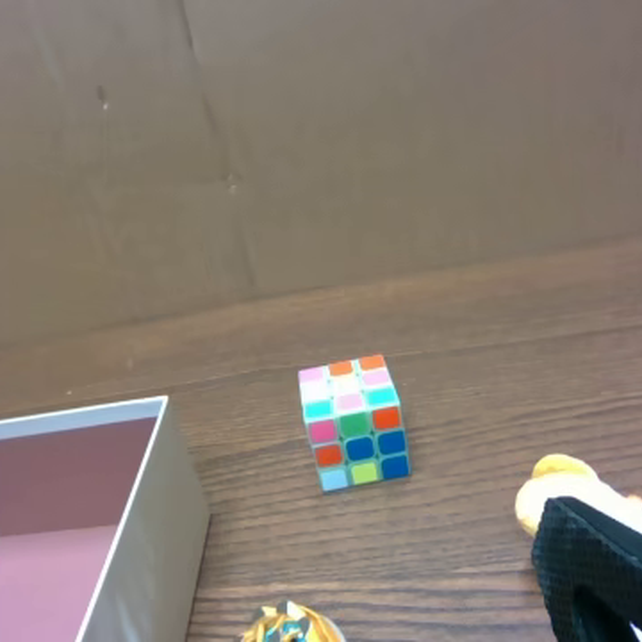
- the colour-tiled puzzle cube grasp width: 5.5 cm
